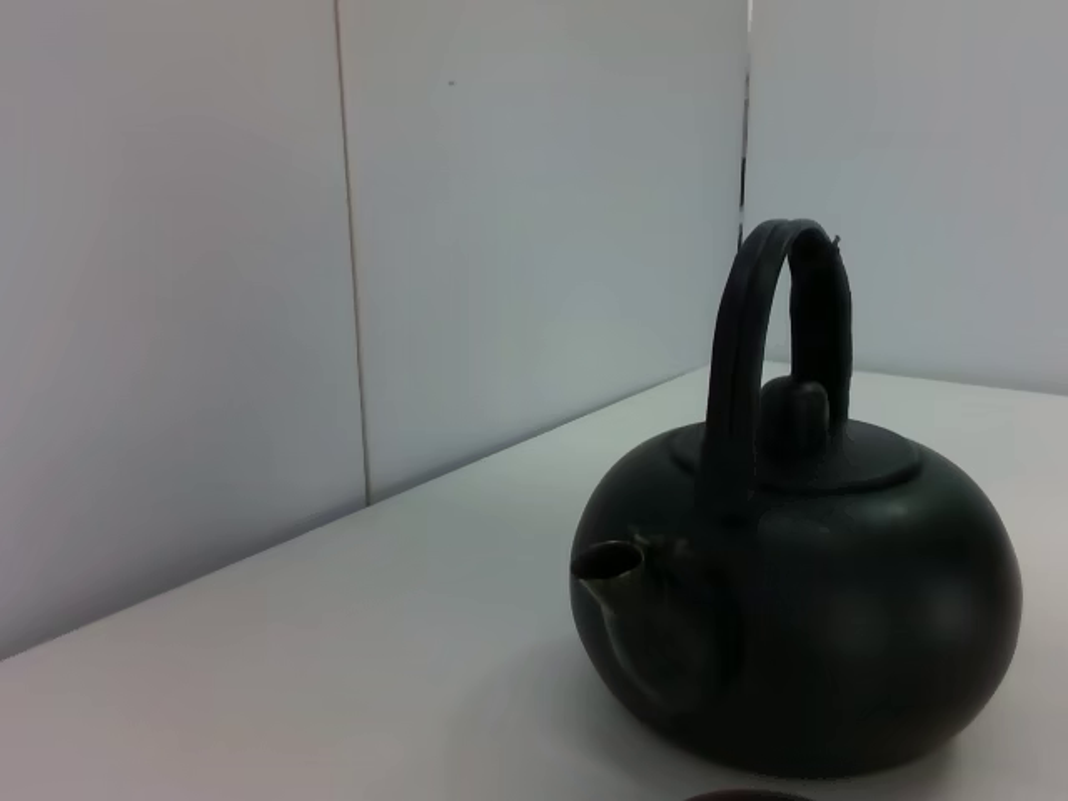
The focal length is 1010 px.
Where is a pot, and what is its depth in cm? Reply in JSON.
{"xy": [801, 618], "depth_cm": 26.7}
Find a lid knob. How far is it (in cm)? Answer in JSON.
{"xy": [808, 406], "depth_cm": 30.0}
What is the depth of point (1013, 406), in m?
0.67
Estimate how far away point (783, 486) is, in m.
0.28
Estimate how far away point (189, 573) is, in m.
0.46
